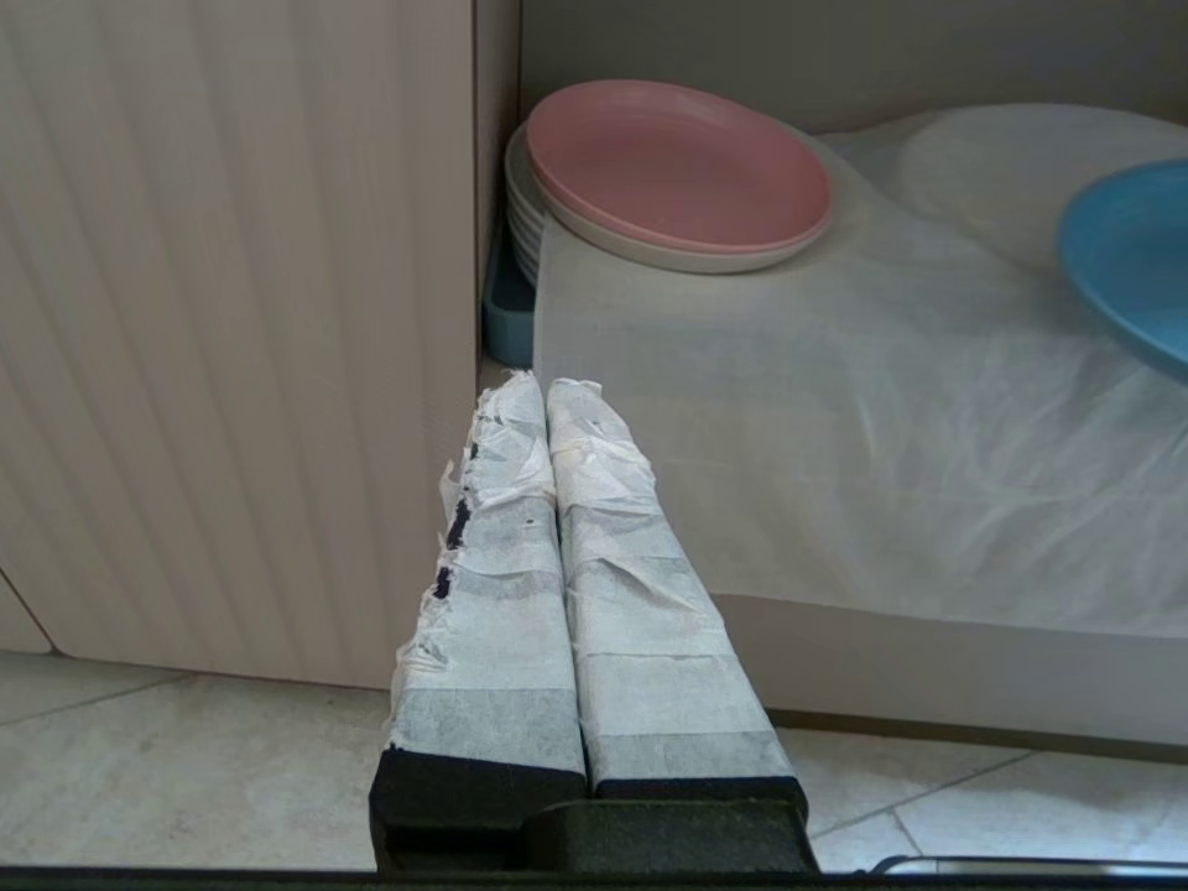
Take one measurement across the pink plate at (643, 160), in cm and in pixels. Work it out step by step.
Actual size ~ 19.5 cm
Edge pixels: (527, 135), (830, 200)
Size in pixels = sqrt((830 - 527)**2 + (200 - 135)**2) = 310 px
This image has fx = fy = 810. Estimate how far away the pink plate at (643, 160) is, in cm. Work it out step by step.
Distance from the camera = focal length * actual size / size in pixels = 810 * 19.5 / 310 = 51.0 cm
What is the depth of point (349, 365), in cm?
47.1
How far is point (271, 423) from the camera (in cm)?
51.1
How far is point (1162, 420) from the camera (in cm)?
46.1
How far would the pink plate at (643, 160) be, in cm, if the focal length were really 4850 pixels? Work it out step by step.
Distance from the camera = focal length * actual size / size in pixels = 4850 * 19.5 / 310 = 305.1 cm
